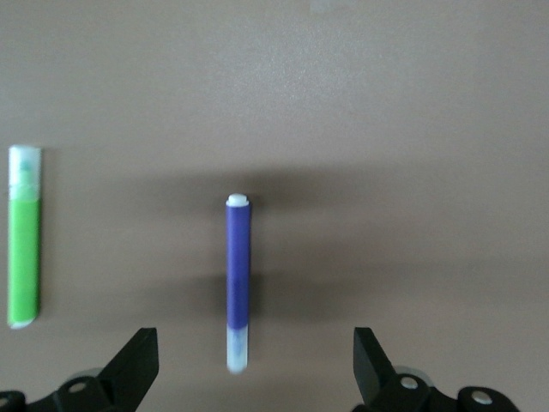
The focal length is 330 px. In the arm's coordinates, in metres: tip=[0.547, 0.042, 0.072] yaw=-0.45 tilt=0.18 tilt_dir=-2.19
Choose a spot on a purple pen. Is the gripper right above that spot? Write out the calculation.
Purple pen: at (238, 284)
Going straight down, the gripper lands at: (265, 269)
Offset right in the image ≈ -0.020 m
Offset up in the image ≈ -0.007 m
Image right, in the arm's axes = (cos(yaw), sin(yaw)) = (cos(-0.45), sin(-0.45)) = (0.900, -0.435)
Image up, in the arm's axes = (-sin(yaw), cos(yaw)) = (0.435, 0.900)
Move = offset right × image right + offset up × image up = -0.020 × (0.900, -0.435) + (-0.007) × (0.435, 0.900) = (-0.021, 0.002) m
New position = tip + move = (0.547, 0.042) + (-0.021, 0.002) = (0.526, 0.044) m
Distance to move = √((-0.021)² + 0.002²) = 0.021 m
Lined up (within 0.02 m)? 0.021 ≥ 0.02, so no
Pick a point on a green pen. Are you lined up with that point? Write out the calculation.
Green pen: at (25, 236)
Going straight down, the gripper lands at: (265, 269)
Offset right in the image ≈ -0.166 m
Offset up in the image ≈ 0.029 m
Image right, in the arm's axes = (cos(yaw), sin(yaw)) = (cos(-0.45), sin(-0.45)) = (0.900, -0.435)
Image up, in the arm's axes = (-sin(yaw), cos(yaw)) = (0.435, 0.900)
Move = offset right × image right + offset up × image up = -0.166 × (0.900, -0.435) + 0.029 × (0.435, 0.900) = (-0.137, 0.098) m
New position = tip + move = (0.547, 0.042) + (-0.137, 0.098) = (0.410, 0.140) m
Distance to move = √((-0.137)² + 0.098²) = 0.168 m
Lined up (within 0.02 m)? 0.168 ≥ 0.02, so no
